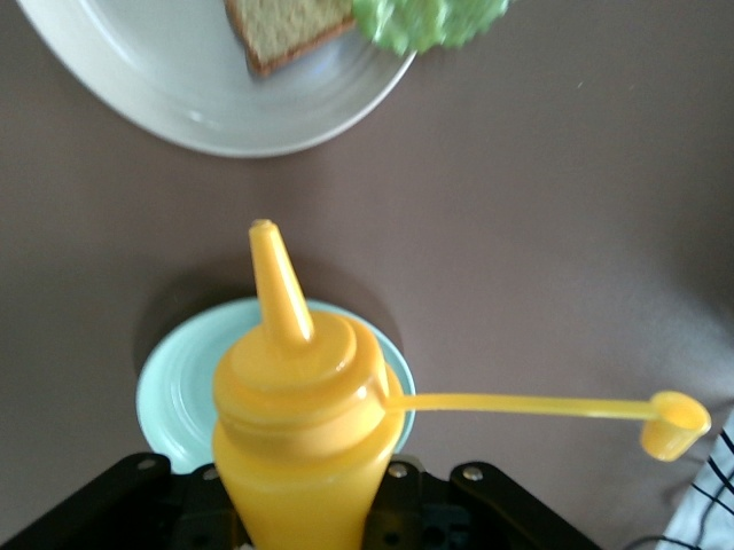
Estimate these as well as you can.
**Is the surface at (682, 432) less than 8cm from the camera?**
no

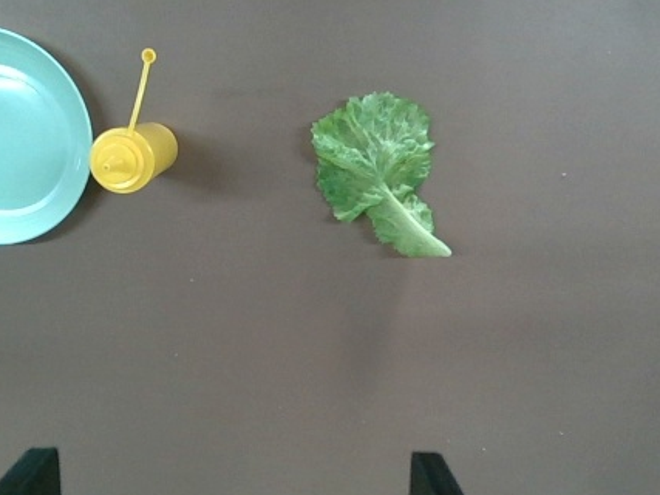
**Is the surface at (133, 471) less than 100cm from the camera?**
yes

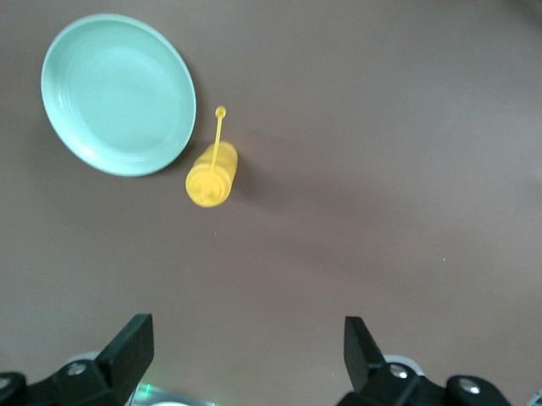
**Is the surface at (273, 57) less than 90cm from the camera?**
yes

